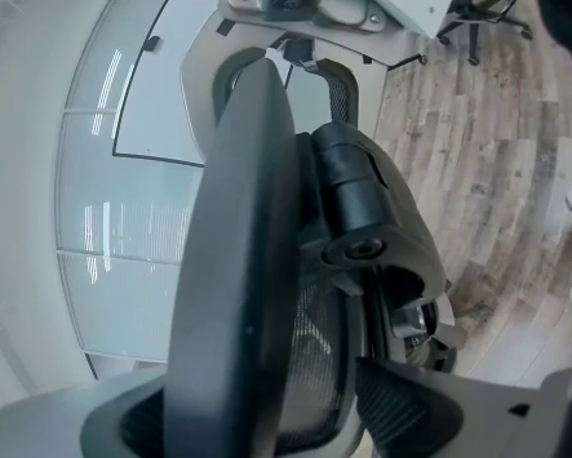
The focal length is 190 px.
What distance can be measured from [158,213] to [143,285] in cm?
61.5

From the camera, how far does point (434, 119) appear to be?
97.2 cm

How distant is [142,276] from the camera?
129.0 cm

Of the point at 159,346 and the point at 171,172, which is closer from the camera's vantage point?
the point at 171,172

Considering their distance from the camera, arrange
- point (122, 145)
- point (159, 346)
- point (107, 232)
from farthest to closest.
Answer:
point (159, 346), point (107, 232), point (122, 145)

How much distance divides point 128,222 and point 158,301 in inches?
27.44

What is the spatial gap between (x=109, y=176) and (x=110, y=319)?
123.3 centimetres

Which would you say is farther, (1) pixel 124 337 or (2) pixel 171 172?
(1) pixel 124 337

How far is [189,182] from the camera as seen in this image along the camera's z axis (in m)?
1.09

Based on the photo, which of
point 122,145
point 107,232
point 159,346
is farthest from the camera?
point 159,346

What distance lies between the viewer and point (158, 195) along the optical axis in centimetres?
118.3

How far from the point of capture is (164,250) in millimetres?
1317

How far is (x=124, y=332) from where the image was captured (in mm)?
1305

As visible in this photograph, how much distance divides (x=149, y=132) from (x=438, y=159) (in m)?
1.55

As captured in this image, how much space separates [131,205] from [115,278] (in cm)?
61.3

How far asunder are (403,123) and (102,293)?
2643 mm

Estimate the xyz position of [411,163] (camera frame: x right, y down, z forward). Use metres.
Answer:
(0.773, -0.433, 1.105)

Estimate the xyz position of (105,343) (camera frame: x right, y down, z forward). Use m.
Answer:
(-1.782, 1.044, 1.242)

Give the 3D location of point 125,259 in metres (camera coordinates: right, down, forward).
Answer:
(-1.231, 0.194, 1.221)

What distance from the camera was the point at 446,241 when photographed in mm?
818

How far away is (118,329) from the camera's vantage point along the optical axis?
1278 millimetres

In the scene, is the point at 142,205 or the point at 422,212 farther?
the point at 142,205

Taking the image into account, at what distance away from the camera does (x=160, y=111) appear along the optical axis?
873 millimetres
